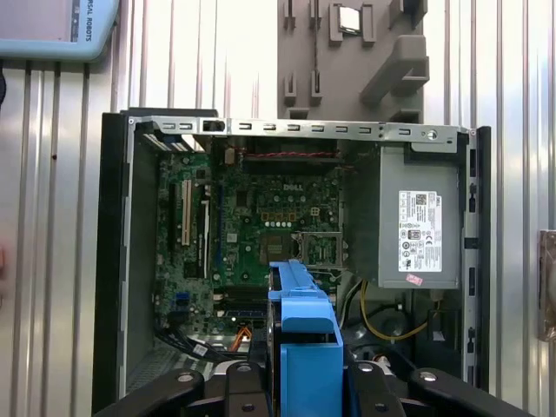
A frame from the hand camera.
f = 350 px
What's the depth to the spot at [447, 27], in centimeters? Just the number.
50.2

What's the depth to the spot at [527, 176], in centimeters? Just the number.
50.0

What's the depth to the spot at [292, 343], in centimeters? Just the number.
12.1

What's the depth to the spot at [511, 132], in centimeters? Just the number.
50.0

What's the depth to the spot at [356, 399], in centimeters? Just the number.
9.7

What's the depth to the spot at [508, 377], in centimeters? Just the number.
49.2

